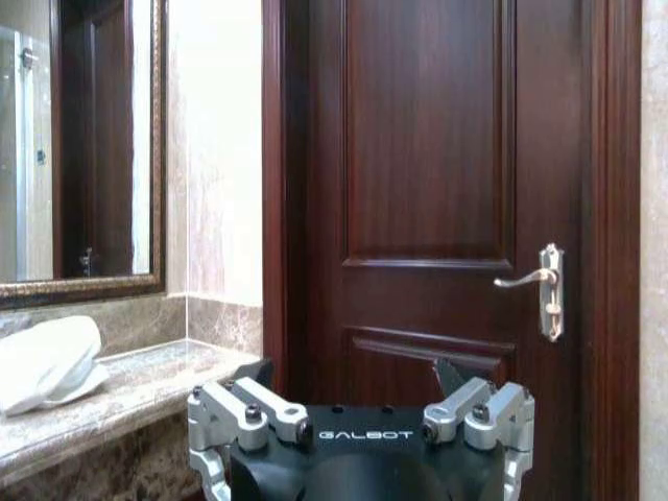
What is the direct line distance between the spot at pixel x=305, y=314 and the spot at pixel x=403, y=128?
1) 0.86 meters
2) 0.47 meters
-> 2) 0.47 meters
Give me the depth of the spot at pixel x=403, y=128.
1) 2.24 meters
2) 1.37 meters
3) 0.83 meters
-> 3) 0.83 meters
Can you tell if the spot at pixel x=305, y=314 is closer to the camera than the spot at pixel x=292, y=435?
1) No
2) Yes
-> 1) No
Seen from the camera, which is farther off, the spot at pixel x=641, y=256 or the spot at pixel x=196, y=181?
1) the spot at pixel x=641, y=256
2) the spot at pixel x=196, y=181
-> 2) the spot at pixel x=196, y=181
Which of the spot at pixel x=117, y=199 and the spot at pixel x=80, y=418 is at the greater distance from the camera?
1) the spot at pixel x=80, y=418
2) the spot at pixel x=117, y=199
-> 2) the spot at pixel x=117, y=199
